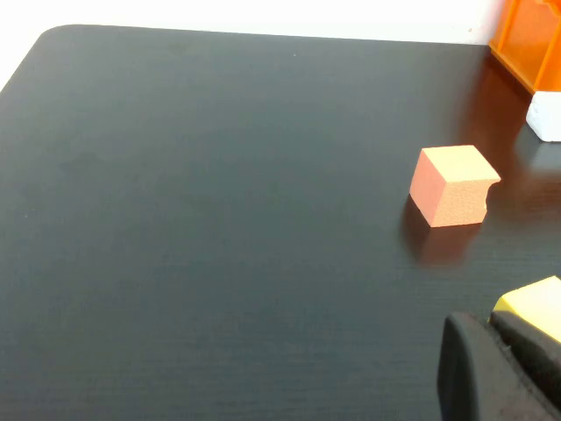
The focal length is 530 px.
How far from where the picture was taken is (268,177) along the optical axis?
14.37 inches

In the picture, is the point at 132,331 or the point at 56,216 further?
the point at 56,216

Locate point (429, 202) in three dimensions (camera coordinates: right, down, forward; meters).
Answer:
(0.097, -0.010, 0.337)

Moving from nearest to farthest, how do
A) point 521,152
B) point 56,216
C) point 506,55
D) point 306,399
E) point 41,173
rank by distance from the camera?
point 306,399, point 56,216, point 41,173, point 521,152, point 506,55

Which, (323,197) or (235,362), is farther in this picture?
(323,197)

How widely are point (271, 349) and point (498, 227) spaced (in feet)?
0.585

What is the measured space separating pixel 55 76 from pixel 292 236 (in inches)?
10.56

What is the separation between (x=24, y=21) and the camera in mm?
533

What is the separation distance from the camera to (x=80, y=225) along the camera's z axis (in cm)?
31.4

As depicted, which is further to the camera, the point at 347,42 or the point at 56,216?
the point at 347,42

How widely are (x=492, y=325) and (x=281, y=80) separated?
405 millimetres

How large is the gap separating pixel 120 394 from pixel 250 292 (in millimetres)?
83

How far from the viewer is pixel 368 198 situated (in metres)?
0.356

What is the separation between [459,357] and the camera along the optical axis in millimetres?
98

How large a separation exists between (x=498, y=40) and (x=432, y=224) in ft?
1.037

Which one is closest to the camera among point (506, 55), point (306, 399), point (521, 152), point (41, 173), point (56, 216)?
point (306, 399)

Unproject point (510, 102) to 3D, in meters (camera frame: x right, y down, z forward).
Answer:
(0.209, -0.104, 0.480)

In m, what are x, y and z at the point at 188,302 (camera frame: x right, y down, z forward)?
(-0.046, 0.044, 0.277)

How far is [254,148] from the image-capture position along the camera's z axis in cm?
39.1

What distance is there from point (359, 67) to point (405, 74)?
0.143 feet

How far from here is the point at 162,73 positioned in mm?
470

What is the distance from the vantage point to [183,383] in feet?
0.790

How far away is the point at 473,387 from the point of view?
3.26 inches
